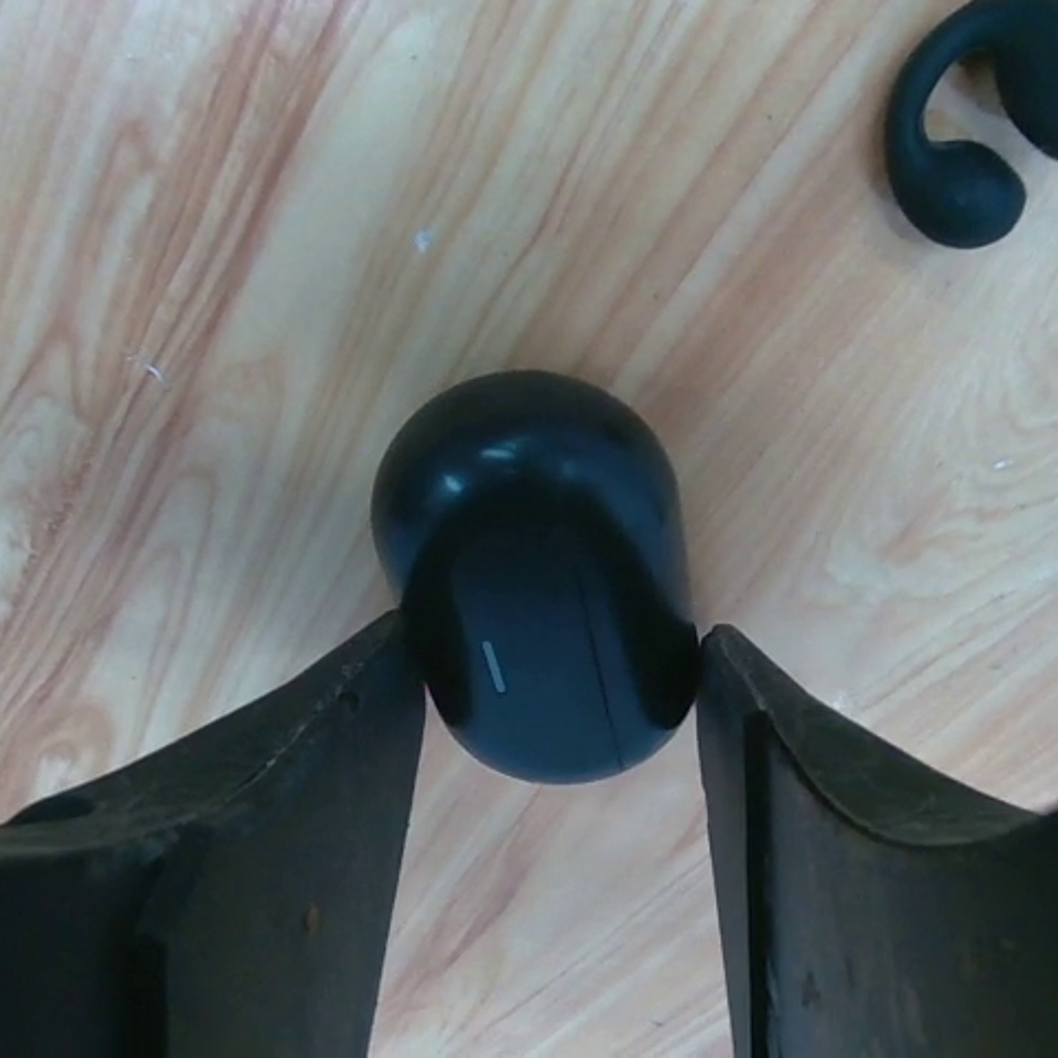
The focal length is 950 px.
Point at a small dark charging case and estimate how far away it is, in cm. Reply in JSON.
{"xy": [527, 497], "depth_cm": 11.3}
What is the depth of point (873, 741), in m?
0.094
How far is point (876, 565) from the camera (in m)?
0.149
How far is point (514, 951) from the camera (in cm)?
21.2
